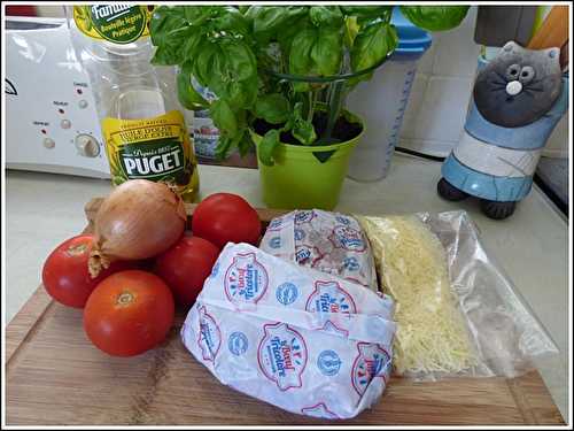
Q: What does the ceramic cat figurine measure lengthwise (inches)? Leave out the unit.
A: 6.8
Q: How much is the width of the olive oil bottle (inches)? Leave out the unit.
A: 3.3
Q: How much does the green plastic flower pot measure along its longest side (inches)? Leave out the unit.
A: 4.9
